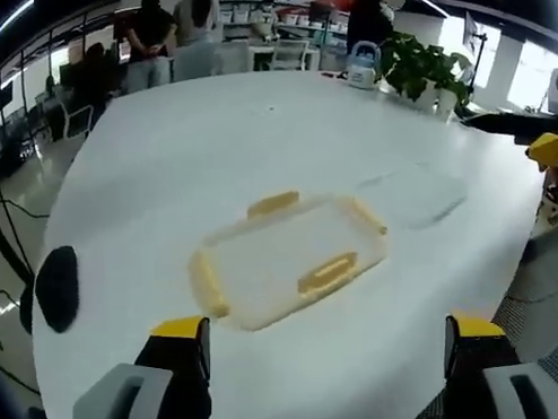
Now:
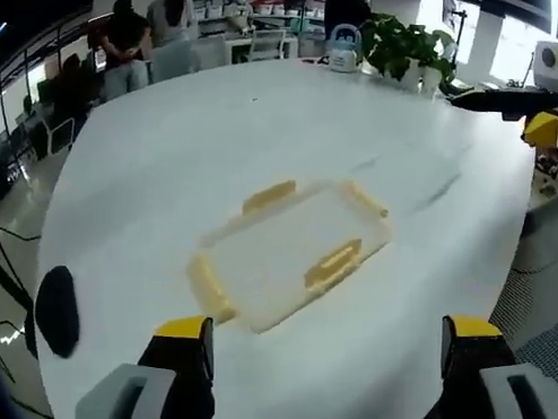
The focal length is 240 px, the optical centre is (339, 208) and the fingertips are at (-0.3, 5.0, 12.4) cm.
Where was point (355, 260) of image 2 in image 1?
[350, 272]
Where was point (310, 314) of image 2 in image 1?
[302, 319]
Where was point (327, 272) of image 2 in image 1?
[320, 281]
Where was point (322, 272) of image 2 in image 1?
[315, 281]
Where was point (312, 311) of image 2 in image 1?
[305, 316]
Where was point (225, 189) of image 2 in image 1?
[232, 192]
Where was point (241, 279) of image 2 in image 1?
[238, 279]
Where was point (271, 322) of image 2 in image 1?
[263, 322]
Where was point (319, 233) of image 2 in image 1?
[317, 243]
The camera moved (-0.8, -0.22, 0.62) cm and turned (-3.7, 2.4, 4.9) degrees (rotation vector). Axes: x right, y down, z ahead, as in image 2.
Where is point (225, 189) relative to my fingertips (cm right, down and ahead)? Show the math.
Match in image 1: (232, 192)
Lens distortion: small
Corrected for the turn = (232, 192) rotated by (3.7, -2.4, -4.9) degrees = (217, 186)
Disparity in x = 217 - 225 = -8 px, too small to triangulate
Depth ≈ 26.3 cm
Right of the camera ≈ -13.6 cm
Down from the camera ≈ -2.3 cm
Offset = (right, down, depth) - fingertips = (-13.6, -2.3, 26.3) - (-0.3, 5.0, 12.4) = (-13.3, -7.3, 13.9) cm
Between the fingers? no
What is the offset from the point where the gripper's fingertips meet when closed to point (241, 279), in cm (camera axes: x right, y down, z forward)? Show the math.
Match in image 1: (238, 279)
Lens distortion: too large to triangulate
Depth ≈ 18.5 cm
Right of the camera ≈ -8.3 cm
Down from the camera ≈ 6.0 cm
Offset = (right, down, depth) - fingertips = (-8.3, 6.0, 18.5) - (-0.3, 5.0, 12.4) = (-8.0, 1.0, 6.1) cm
Between the fingers? no
